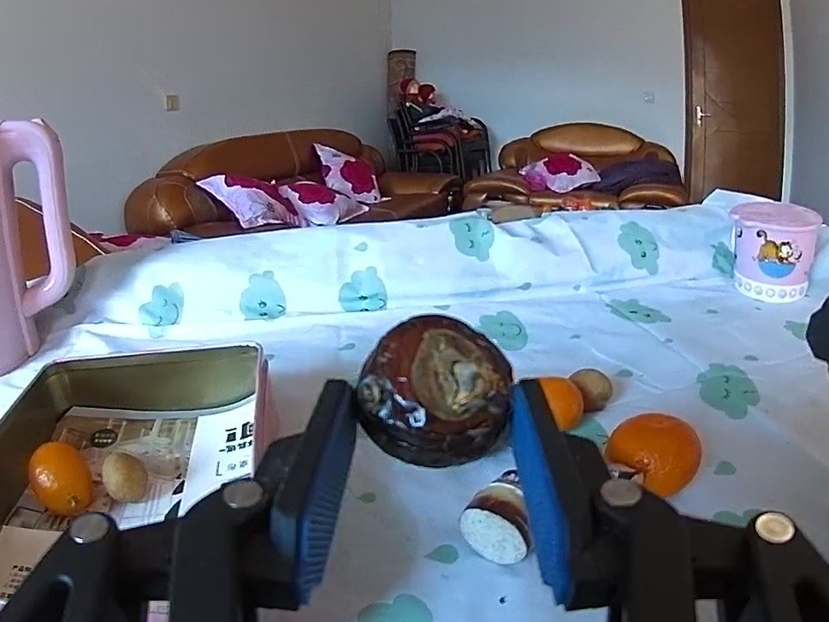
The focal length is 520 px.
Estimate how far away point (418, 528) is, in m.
0.21
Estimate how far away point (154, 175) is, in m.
2.46
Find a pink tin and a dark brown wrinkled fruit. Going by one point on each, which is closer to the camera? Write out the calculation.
Pink tin: at (772, 234), depth ~ 42.4 cm
Dark brown wrinkled fruit: at (435, 385), depth ~ 11.0 cm
Comparison: 11.0 < 42.4
Closer: dark brown wrinkled fruit
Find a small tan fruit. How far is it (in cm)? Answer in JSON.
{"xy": [596, 388], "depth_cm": 29.1}
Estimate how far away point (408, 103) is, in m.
4.13
